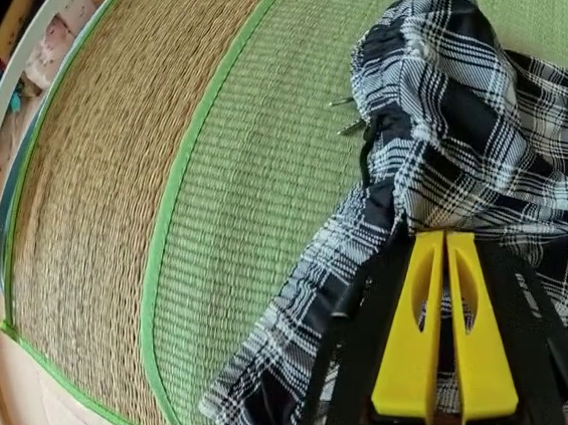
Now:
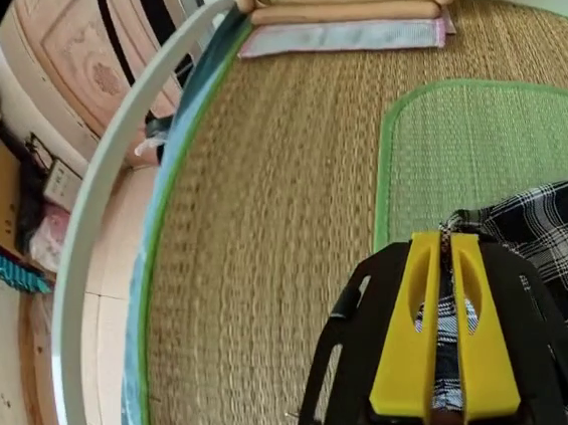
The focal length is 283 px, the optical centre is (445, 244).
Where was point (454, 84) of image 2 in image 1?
out of view
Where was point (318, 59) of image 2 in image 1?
out of view
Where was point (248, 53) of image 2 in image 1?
out of view
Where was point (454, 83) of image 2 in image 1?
out of view
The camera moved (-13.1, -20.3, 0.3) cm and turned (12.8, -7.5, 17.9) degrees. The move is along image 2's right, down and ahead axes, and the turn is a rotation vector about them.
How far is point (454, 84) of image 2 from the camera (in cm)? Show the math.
In image 1: out of view, so can't triangulate
Estimated depth ≈ 32.8 cm
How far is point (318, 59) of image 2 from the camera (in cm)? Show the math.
In image 1: out of view, so can't triangulate
Estimated depth ≈ 32.6 cm
